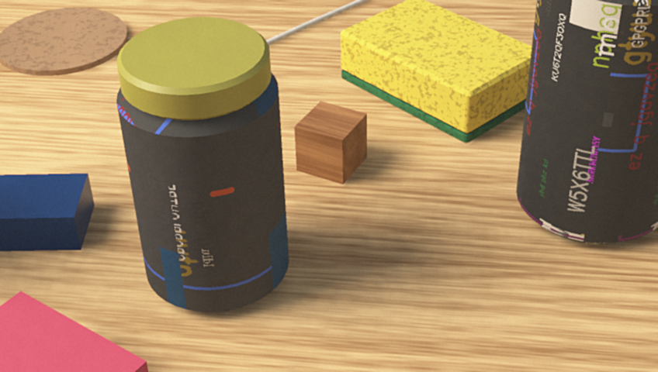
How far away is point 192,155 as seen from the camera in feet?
1.358

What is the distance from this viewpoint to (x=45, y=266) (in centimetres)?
50.3

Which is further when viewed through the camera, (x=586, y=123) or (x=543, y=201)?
(x=543, y=201)

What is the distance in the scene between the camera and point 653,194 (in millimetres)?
488

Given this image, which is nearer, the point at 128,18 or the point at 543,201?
the point at 543,201

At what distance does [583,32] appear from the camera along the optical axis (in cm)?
43.9

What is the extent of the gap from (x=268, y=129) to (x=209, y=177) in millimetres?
32

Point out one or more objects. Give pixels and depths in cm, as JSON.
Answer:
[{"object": "sponge", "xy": [438, 67], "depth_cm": 58.2}, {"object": "block", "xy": [330, 142], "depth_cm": 53.9}]

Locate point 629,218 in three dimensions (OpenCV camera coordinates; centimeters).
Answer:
(14.3, 1.6, 49.1)

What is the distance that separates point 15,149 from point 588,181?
31.8 centimetres

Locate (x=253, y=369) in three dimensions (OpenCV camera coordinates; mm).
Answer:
(-33, 79, 446)

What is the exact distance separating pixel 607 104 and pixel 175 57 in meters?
0.189

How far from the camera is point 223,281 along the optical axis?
456 mm

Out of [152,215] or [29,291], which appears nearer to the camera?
[152,215]

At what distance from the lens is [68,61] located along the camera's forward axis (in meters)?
0.656

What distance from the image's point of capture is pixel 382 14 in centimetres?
63.5

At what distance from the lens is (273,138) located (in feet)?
1.428

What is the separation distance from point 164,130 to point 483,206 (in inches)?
7.62
